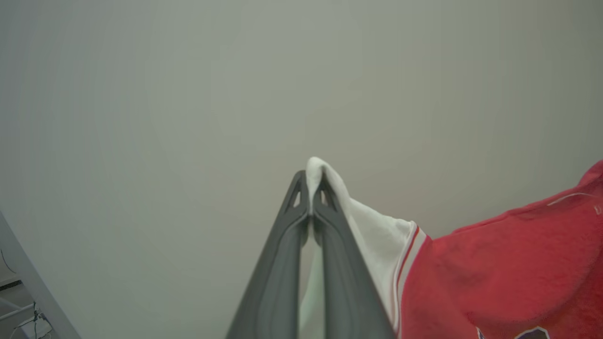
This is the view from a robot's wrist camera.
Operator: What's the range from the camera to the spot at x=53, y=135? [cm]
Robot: 32.3 centimeters
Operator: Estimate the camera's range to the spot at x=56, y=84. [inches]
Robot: 12.5 inches
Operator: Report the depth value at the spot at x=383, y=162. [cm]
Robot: 37.6 centimeters
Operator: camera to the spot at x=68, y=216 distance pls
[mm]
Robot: 334 millimeters
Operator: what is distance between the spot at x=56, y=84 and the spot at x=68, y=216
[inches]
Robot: 7.8 inches
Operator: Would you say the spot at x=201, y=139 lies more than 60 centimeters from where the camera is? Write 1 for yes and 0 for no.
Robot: 0
